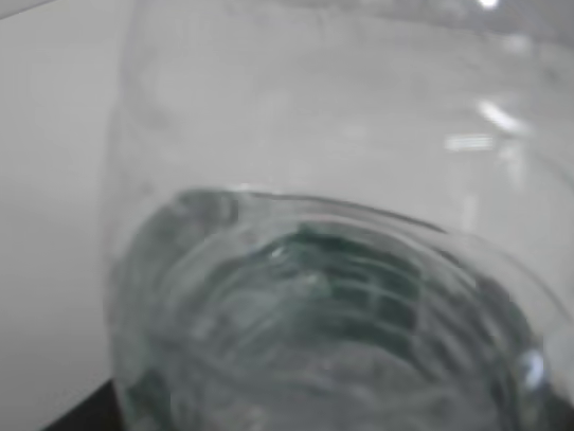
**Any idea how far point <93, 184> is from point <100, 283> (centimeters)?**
7.5 centimeters

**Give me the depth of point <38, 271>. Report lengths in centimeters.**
19.5 centimeters

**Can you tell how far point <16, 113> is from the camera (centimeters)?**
30.7 centimeters

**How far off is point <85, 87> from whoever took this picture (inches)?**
13.9 inches

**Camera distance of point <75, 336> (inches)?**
6.8 inches

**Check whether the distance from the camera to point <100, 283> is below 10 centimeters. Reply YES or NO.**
NO

